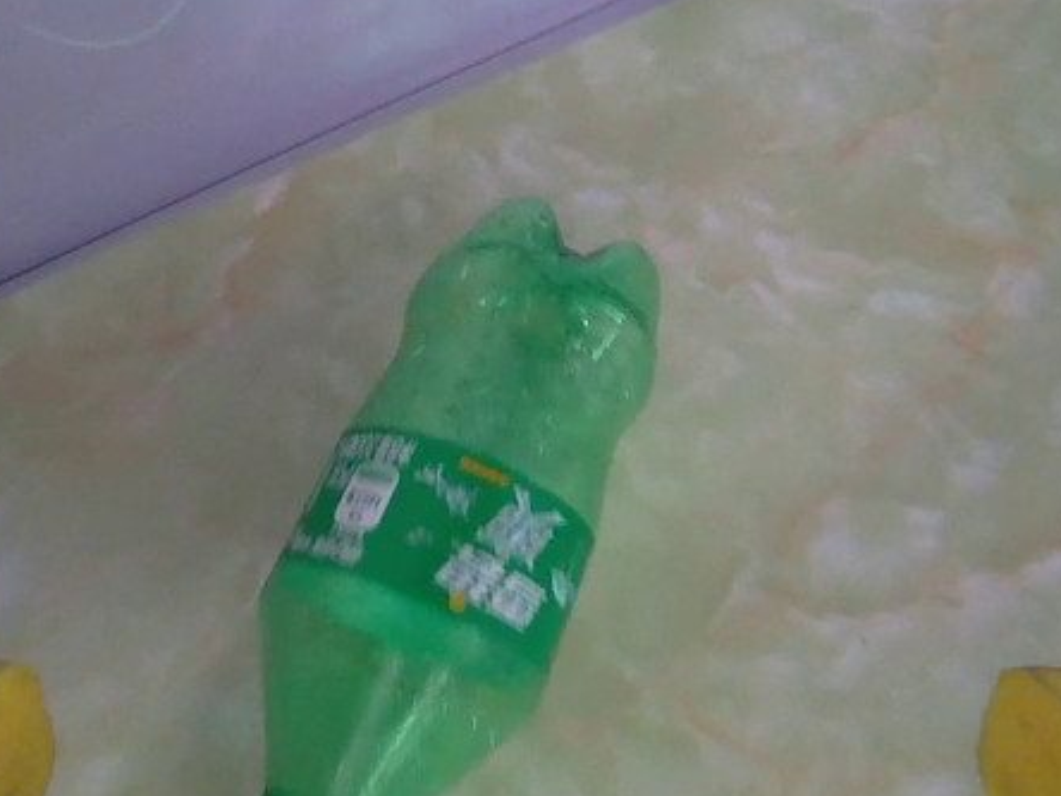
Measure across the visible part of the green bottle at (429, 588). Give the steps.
Physical size ≈ 5.6 cm
Edges: (295, 532), (557, 642)
Size in pixels = sqrt((557 - 295)^2 + (642 - 532)^2) = 284 px
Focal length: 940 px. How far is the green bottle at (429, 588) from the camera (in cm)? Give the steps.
Depth = focal length * physical size / size in pixels = 940 * 5.6 / 284 = 18.5 cm
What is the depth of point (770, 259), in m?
0.282
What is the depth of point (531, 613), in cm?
17.9
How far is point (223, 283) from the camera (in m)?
0.270
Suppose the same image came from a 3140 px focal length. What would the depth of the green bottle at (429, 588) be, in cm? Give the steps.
Depth = focal length * physical size / size in pixels = 3140 * 5.6 / 284 = 61.9 cm
